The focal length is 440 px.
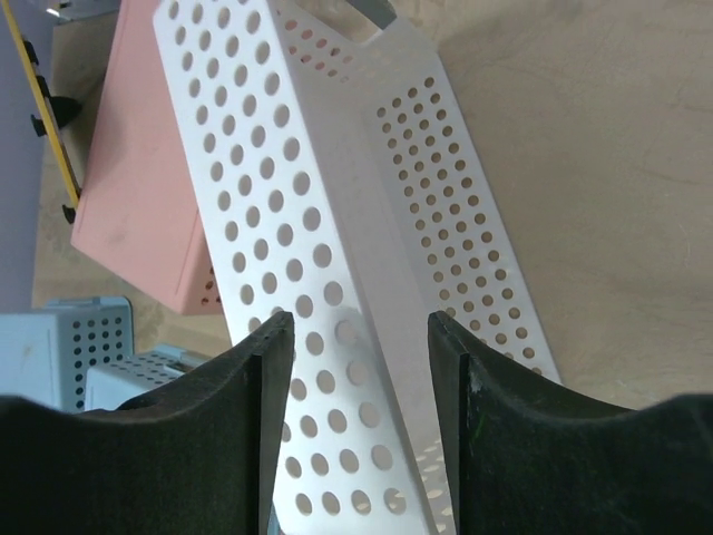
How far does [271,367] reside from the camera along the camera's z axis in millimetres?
109

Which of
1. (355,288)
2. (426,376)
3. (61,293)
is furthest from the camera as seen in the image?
(61,293)

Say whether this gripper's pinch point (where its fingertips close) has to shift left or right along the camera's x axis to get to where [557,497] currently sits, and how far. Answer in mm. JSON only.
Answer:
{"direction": "right", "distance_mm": 26}

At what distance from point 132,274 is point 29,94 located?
461mm

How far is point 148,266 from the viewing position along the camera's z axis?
1.286ft

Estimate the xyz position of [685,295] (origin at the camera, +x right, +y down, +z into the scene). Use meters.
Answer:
(0.202, 0.014, 0.271)

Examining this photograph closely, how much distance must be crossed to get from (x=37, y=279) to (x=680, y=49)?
31.59 inches

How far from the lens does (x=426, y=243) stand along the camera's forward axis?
1.148 ft

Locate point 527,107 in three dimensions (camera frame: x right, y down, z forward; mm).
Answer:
(119, -121, 317)

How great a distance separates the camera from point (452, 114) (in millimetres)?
337

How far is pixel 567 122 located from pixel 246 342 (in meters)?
0.286

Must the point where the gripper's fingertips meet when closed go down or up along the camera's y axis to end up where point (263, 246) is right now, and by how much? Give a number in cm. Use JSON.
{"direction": "up", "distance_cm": 2.6}

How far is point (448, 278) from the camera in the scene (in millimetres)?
338

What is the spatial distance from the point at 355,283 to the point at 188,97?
4.96 inches

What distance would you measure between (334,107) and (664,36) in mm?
224

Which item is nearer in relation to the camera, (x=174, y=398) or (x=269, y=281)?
(x=174, y=398)

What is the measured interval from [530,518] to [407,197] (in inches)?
12.06

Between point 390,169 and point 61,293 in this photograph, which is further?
point 61,293

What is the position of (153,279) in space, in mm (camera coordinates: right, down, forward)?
(-189, 5, 389)

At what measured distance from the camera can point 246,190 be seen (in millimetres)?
182

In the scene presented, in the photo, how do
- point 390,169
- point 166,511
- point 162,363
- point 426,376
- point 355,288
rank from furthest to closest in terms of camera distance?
point 162,363, point 390,169, point 426,376, point 355,288, point 166,511

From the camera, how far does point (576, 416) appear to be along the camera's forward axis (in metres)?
0.063

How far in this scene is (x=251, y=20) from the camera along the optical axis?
0.586ft

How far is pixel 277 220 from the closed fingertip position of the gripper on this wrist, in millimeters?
52

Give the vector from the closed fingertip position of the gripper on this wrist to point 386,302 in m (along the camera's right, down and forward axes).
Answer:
(0.016, 0.004, 0.151)

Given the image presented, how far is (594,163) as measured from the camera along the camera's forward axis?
29.6 cm

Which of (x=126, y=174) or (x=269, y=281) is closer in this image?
(x=269, y=281)
